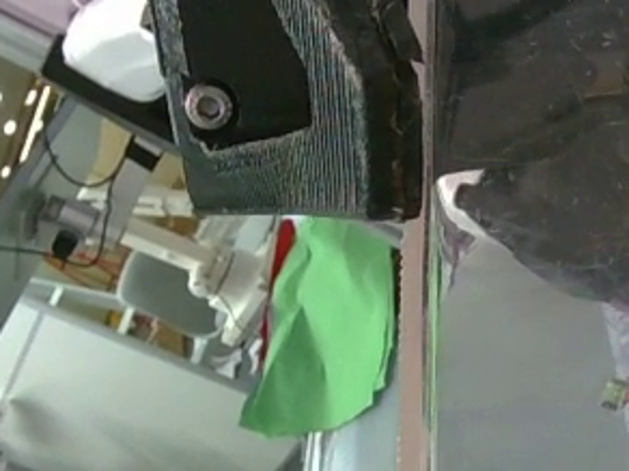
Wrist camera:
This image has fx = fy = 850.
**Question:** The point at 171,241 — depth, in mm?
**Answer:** About 1218mm

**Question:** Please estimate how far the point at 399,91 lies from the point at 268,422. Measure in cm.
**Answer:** About 86.9cm

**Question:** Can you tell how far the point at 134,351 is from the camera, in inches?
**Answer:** About 95.6in

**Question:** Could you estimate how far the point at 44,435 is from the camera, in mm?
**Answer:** About 2553mm

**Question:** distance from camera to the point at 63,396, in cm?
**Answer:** About 249.3cm

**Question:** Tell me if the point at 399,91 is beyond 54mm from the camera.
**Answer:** Yes

